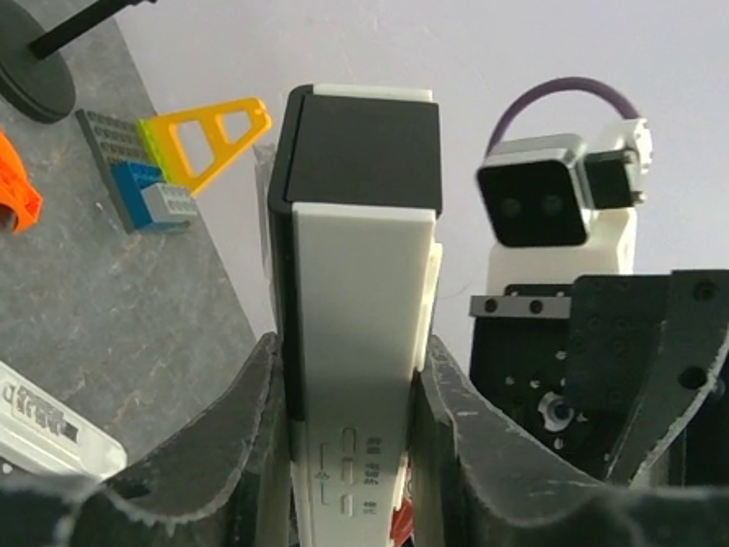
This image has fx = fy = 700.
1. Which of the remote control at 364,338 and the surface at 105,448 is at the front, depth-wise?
The closer one is the remote control at 364,338.
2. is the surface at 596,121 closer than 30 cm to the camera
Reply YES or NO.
NO
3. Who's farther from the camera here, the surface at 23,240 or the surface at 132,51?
The surface at 132,51 is the farther one.
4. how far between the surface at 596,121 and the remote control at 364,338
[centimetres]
It comes to 80.7 cm.
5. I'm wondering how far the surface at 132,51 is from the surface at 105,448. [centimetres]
They're about 61.6 cm apart.
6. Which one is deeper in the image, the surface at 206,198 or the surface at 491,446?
The surface at 206,198 is farther.
